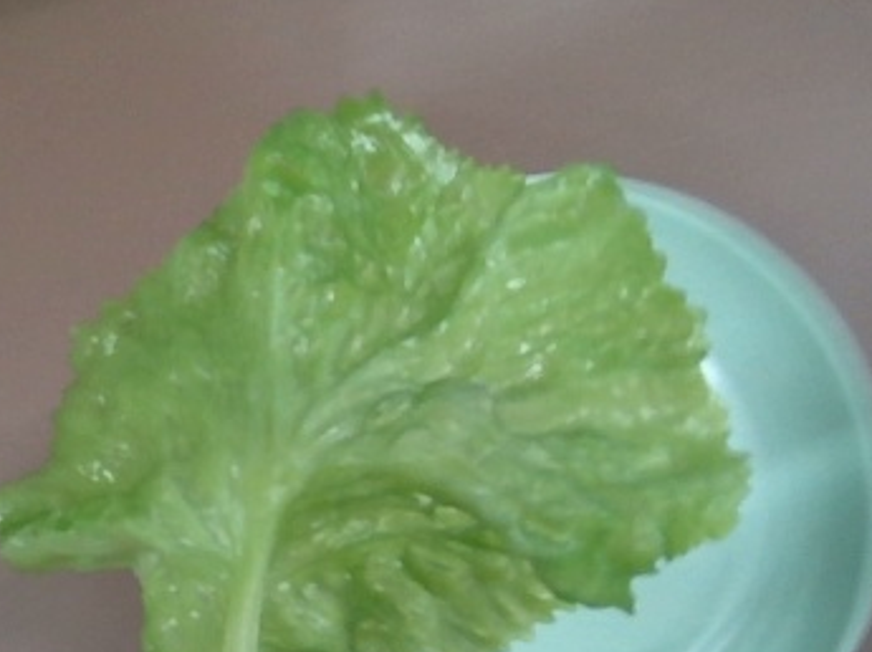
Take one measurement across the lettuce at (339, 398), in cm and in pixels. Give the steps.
Actual span ≈ 9.4 cm
Endpoints: (190, 235), (541, 619)
Span in pixels = √((541 - 190)² + (619 - 235)²) = 520 px
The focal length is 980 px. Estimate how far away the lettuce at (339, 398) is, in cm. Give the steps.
Depth = focal length · actual span / span in pixels = 980 · 9.4 / 520 = 17.7 cm
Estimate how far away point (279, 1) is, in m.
0.349
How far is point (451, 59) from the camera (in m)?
0.345
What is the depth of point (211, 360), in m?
0.172
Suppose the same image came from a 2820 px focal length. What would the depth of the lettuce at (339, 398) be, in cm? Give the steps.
Depth = focal length · actual span / span in pixels = 2820 · 9.4 / 520 = 51.0 cm
